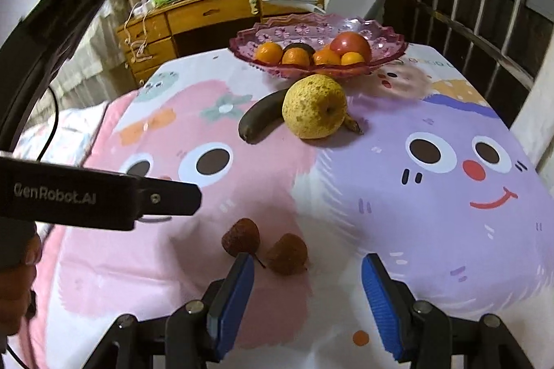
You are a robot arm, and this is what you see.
Tell me the width of the yellow pear located at <315, 105> in the real world. The real width of the yellow pear located at <315, 105> is roughly 6.9 cm.
Seen from the camera, which is farther off, the blackened banana located at <258, 118> or the yellow pear located at <315, 105>? Of the blackened banana located at <258, 118> and the yellow pear located at <315, 105>, the more remote from the camera is the blackened banana.
If I drew a straight line from the blackened banana located at <258, 118> to the yellow pear located at <315, 105>, how long would it be? The distance of the blackened banana located at <258, 118> from the yellow pear located at <315, 105> is about 7.8 cm.
